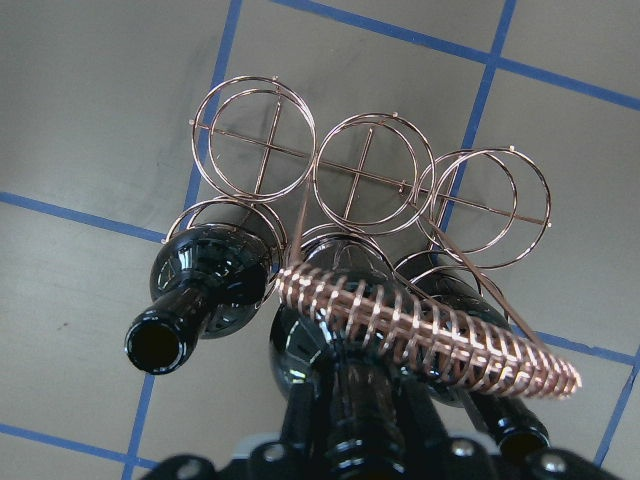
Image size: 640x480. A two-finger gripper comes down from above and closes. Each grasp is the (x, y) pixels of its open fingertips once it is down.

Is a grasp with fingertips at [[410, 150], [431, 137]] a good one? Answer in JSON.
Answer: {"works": true}

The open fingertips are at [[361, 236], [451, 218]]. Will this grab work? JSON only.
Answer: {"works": false, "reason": "blocked"}

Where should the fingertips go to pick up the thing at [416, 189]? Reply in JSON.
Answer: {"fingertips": [[390, 211], [442, 131]]}

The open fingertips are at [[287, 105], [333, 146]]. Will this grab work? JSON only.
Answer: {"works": false, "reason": "slips"}

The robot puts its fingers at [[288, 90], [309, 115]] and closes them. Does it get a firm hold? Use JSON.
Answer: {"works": false, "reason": "too_narrow"}

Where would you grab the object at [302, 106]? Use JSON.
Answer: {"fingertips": [[286, 113], [311, 92]]}

